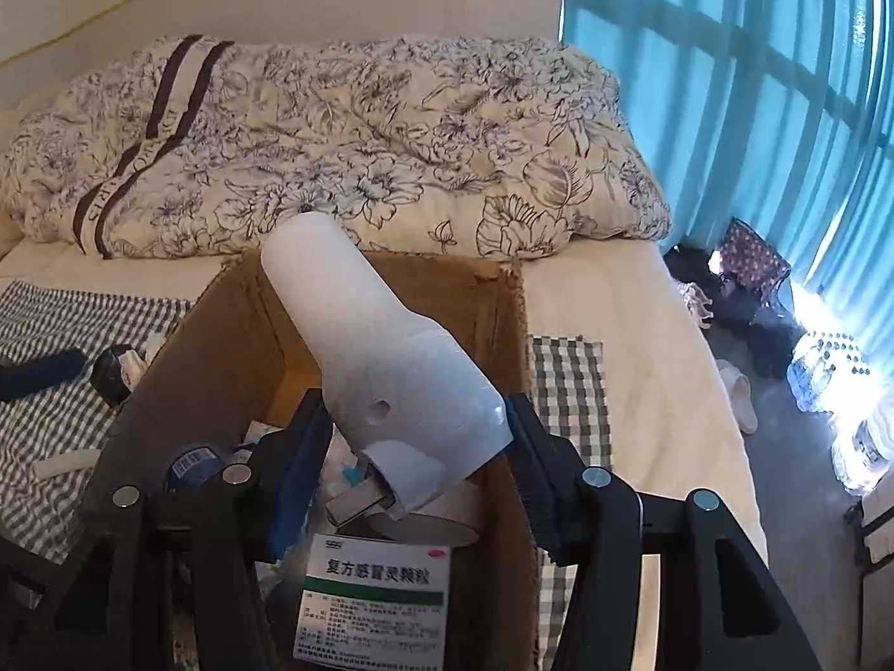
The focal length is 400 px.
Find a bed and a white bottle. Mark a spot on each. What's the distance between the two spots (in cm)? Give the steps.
Bed: at (622, 316), depth ≈ 42.5 cm
White bottle: at (383, 373), depth ≈ 10.0 cm
Difference in the image plane ≈ 25.4 cm
Depth difference = 42.5 - 10.0 = 32.5 cm
Distance = sqrt(difference in the image plane^2 + depth difference^2) = sqrt(25.4^2 + 32.5^2) = 41.2 cm
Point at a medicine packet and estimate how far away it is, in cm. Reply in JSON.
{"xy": [376, 604], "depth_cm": 15.3}
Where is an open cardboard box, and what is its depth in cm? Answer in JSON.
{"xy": [207, 329], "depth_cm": 26.2}
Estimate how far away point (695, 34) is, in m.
0.829
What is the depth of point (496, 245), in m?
0.472
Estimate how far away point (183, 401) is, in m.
0.234
